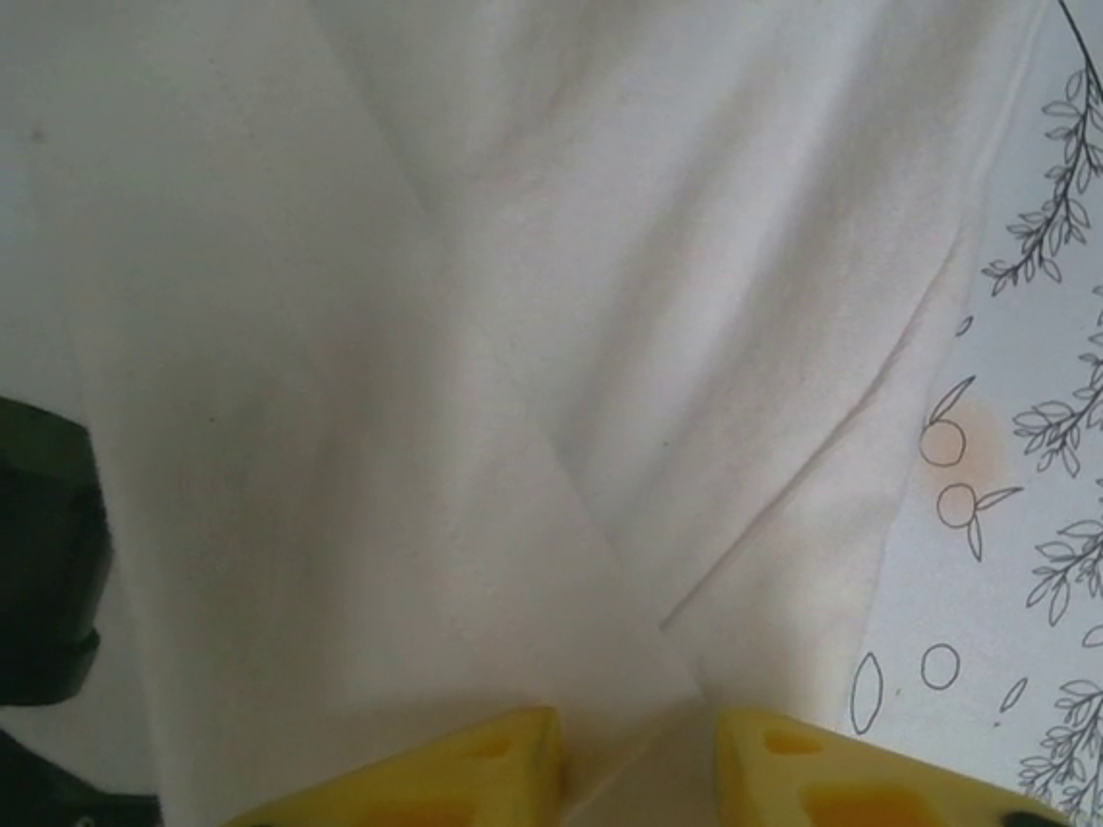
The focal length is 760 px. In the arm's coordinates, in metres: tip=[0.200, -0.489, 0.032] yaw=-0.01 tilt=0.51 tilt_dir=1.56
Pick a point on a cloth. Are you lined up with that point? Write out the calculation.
Cloth: at (509, 329)
Where the gripper would land: (638, 723)
Gap right in the image ≈ -0.018 m
Gap up in the image ≈ 0.054 m
Image right, in the arm's axes = (cos(yaw), sin(yaw)) = (cos(-0.01), sin(-0.01)) = (1.000, -0.010)
Image up, in the arm's axes = (-sin(yaw), cos(yaw)) = (0.010, 1.000)
Move = gap right · image right + gap up · image up = -0.018 · (1.000, -0.010) + 0.054 · (0.010, 1.000) = (-0.017, 0.054) m
New position = tip + move = (0.200, -0.489) + (-0.017, 0.054) = (0.183, -0.435) m
Distance to move = √((-0.017)² + 0.054²) = 0.057 m
Lined up (within 0.02 m)? 0.057 ≥ 0.02, so no
